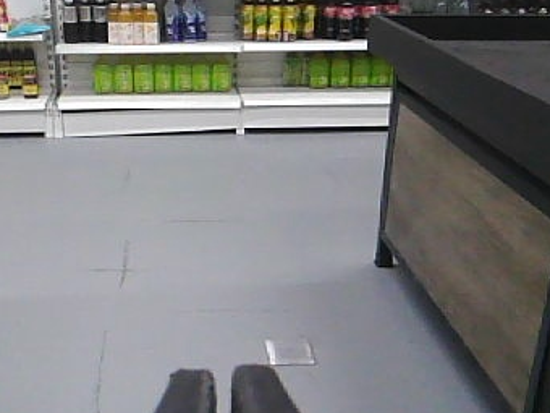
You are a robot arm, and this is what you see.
Q: Depth difference? the spot at pixel column 212, row 360 vs. the spot at pixel column 515, row 357. In cm, please. A rough figure will do. Say it as you would aloud.
A: Thirty-eight centimetres
Q: between the spot at pixel column 269, row 378 and the spot at pixel column 34, row 269 which is further from camera
A: The spot at pixel column 34, row 269
Q: Is the spot at pixel column 203, row 313 located more distant from the camera compared to the spot at pixel column 36, row 62? (yes/no)
A: No
Q: Estimate the camera's range to the spot at pixel column 219, row 326. In cm, please. A rough figure will do. Say it as you would aloud.
A: Two hundred seventeen centimetres
Q: Please determine how far apart the spot at pixel column 36, row 62 and the spot at pixel column 269, row 378 are. In cm, please. A rough figure will do. Say it as you would aloud.
A: Four hundred twenty centimetres
